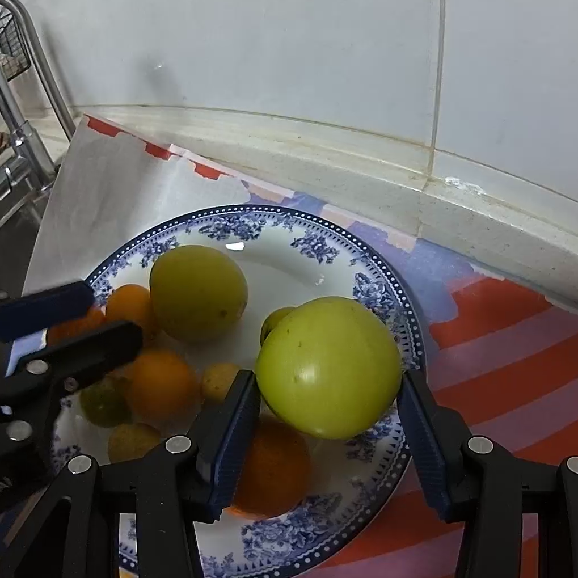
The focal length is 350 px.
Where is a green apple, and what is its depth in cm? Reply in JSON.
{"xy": [329, 367], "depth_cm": 9.8}
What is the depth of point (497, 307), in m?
0.170
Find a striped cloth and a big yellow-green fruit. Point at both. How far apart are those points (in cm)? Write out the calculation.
Striped cloth: at (550, 376), depth ≈ 14.7 cm
Big yellow-green fruit: at (198, 293), depth ≈ 14.9 cm
Offset across the image ≈ 17.5 cm
Depth offset = 14.9 − 14.7 = 0.2 cm
Distance = √(offset across the image² + depth offset²) = √(17.5² + 0.2²) = 17.5 cm
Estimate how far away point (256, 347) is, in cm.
17.2
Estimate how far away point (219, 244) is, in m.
0.214
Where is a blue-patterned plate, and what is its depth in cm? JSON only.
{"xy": [380, 284], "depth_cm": 17.8}
